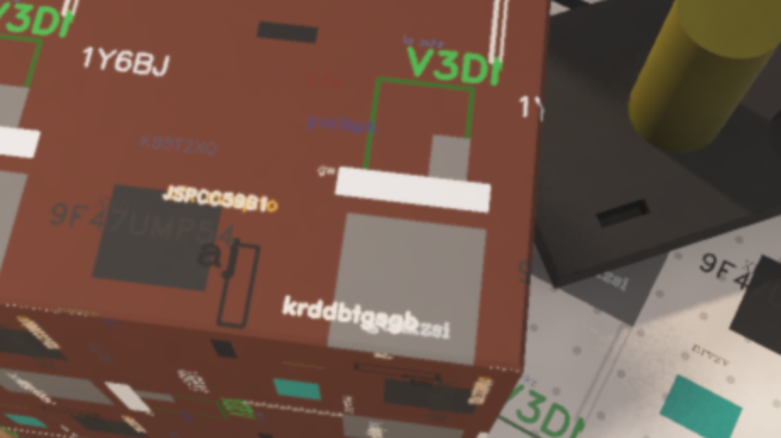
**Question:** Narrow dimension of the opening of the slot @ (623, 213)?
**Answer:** 0.6 centimeters

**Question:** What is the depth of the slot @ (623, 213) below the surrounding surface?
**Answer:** 0.8 centimeters

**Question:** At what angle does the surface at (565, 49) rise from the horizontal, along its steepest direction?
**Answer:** 0 deg

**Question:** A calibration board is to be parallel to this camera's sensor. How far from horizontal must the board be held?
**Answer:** 23 deg

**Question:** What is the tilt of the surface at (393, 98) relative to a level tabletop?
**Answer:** 0 deg

